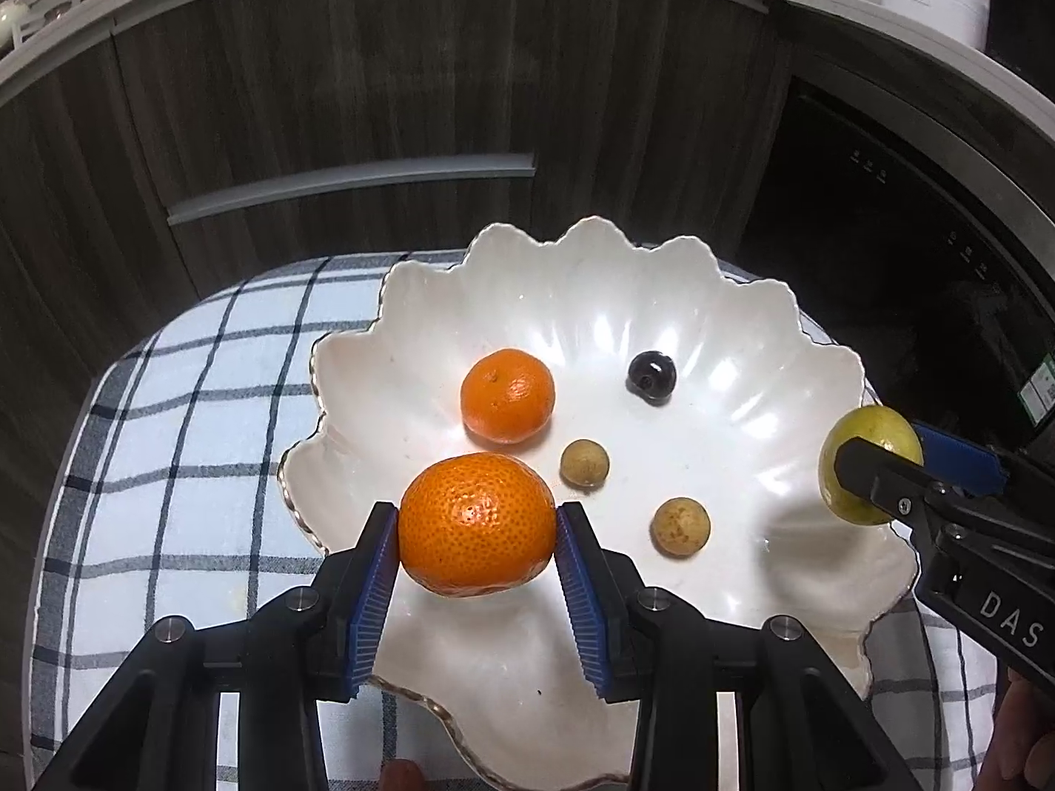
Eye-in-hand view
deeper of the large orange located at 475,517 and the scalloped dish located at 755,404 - The scalloped dish
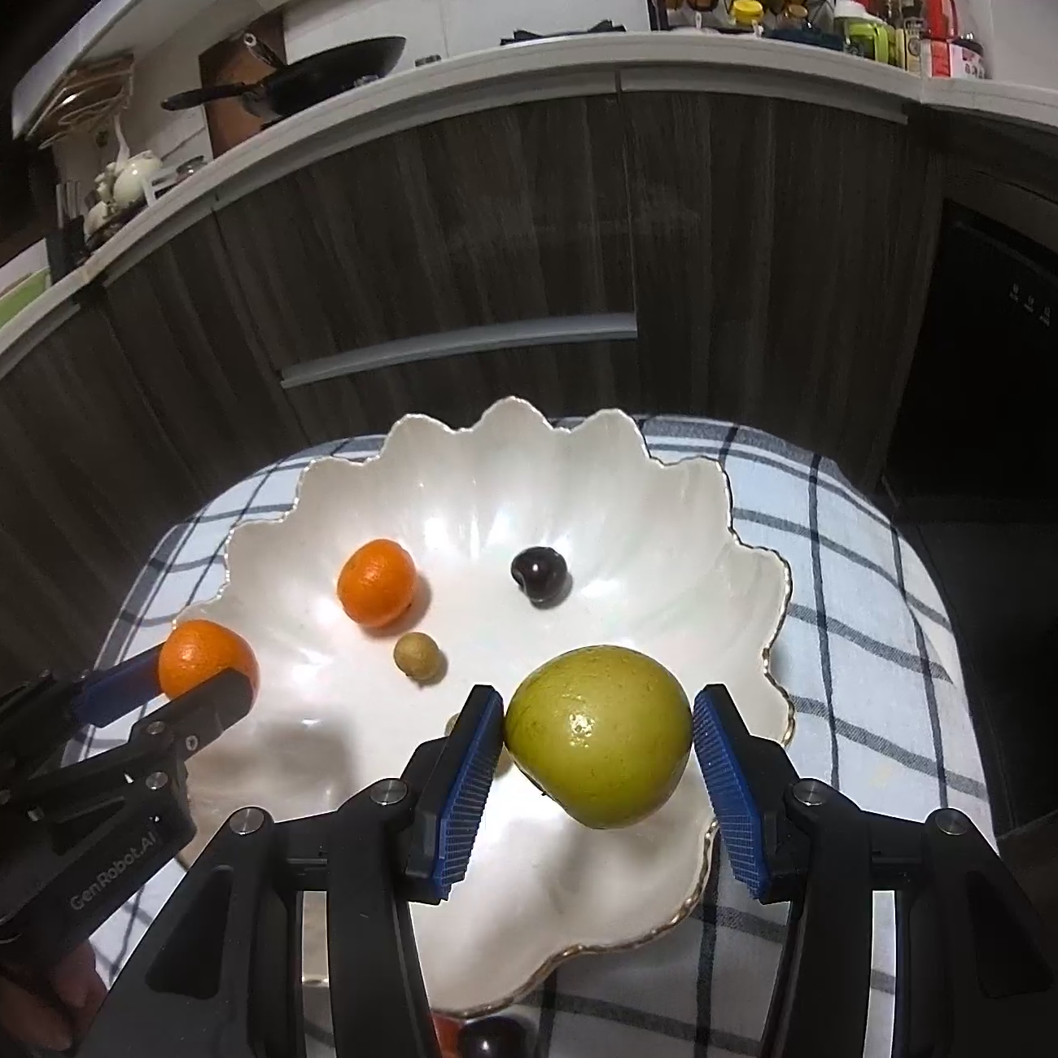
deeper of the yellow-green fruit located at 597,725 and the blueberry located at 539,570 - The blueberry
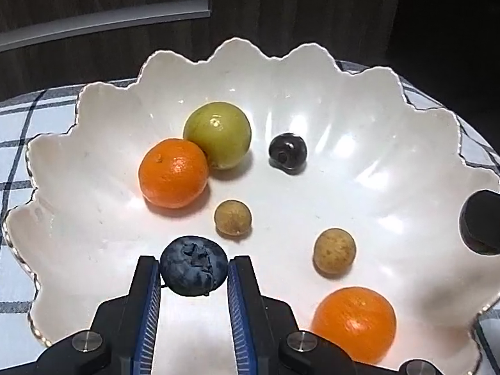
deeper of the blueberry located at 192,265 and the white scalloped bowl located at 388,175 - The white scalloped bowl
